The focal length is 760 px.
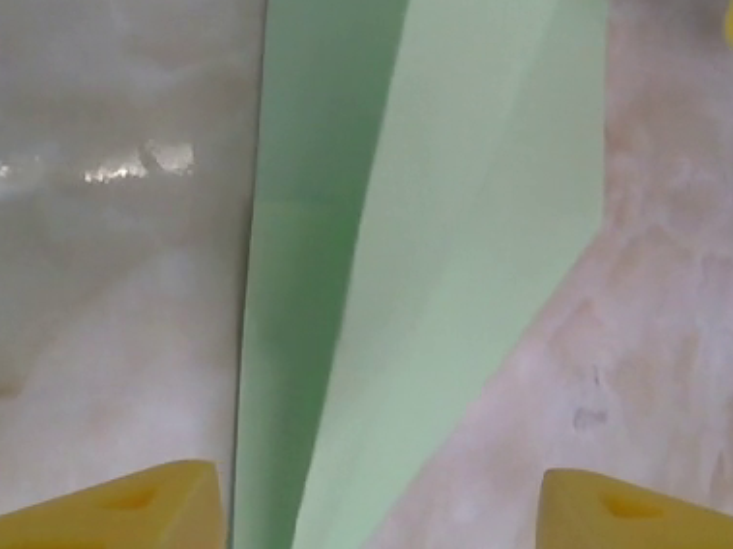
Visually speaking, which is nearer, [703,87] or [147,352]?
[147,352]

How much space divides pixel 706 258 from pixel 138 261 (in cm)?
17.1

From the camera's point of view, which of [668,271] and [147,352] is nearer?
[147,352]

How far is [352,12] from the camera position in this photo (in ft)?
0.460

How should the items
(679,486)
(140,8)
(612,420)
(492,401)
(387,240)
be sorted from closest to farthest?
(140,8) → (387,240) → (492,401) → (612,420) → (679,486)

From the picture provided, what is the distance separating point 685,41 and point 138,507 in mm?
190

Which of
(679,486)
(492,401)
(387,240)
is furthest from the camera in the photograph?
(679,486)

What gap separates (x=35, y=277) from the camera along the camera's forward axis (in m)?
0.114

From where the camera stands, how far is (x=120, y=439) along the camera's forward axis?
0.125m

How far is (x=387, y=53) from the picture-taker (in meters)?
0.146

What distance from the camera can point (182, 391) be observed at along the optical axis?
0.426 feet

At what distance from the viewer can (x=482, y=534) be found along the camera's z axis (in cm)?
17.8

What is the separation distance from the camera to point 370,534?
0.518ft

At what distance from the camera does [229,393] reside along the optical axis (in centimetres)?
13.5

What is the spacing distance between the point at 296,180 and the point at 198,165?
19mm

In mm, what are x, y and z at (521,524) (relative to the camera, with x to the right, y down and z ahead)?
(37, 60, 186)

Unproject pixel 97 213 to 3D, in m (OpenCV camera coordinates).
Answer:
(-0.042, -0.010, 0.118)

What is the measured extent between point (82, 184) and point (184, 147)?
0.018 m

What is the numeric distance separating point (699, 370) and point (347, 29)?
0.154 metres

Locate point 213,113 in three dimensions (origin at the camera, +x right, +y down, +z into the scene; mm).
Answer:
(-26, -27, 127)

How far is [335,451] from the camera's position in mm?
150

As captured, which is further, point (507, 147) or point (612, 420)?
point (612, 420)

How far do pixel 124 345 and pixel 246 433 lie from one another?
2.9cm
